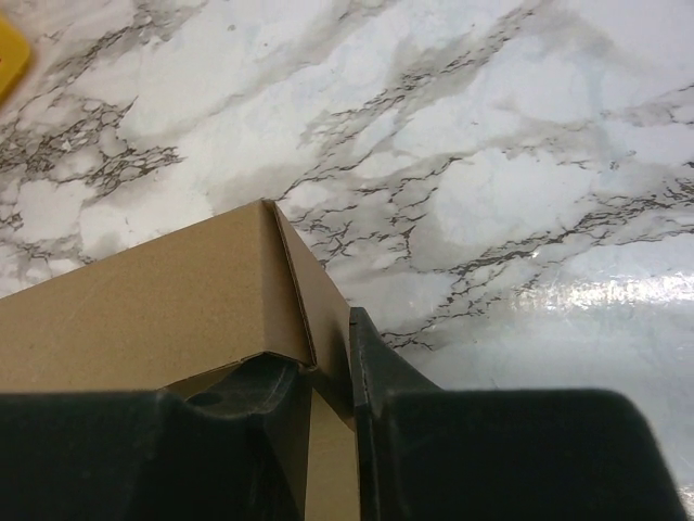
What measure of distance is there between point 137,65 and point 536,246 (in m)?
0.254

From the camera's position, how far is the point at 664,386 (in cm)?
15.5

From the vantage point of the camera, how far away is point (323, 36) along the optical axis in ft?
0.735

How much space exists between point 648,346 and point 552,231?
56 millimetres

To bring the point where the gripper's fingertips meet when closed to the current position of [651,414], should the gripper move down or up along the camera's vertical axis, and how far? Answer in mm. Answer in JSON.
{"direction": "down", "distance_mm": 36}

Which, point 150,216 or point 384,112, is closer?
point 384,112

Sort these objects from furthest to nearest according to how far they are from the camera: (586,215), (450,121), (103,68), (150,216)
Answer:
(103,68), (150,216), (450,121), (586,215)

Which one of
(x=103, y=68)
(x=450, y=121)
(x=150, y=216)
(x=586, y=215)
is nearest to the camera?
(x=586, y=215)

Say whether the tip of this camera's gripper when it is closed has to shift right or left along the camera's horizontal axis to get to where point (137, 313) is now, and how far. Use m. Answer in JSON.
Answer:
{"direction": "left", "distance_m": 0.053}

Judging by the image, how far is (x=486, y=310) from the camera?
7.01 inches

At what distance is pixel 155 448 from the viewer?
0.120 feet

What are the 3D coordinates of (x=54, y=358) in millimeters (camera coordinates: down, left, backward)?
(27, 84, -120)

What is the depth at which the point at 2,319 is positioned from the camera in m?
0.138

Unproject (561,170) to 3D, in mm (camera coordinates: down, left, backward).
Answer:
(-39, -89, -178)

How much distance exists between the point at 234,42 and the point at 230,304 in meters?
0.195

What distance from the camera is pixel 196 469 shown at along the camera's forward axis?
1.80 inches

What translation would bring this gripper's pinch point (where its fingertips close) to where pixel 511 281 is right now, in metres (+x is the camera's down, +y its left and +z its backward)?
(-0.012, -0.073, -0.028)

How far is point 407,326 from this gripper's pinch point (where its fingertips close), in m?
0.049

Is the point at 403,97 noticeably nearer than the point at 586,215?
No

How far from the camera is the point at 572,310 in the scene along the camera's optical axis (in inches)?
6.63

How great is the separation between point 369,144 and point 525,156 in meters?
0.071

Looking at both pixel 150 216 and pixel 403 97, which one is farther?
pixel 150 216

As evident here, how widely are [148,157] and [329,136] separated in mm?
112

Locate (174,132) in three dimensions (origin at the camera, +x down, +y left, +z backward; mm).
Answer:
(-75, 101, -244)

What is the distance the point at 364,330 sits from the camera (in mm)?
120

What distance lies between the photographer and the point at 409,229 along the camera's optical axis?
0.635ft

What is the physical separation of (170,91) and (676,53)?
25.2 cm
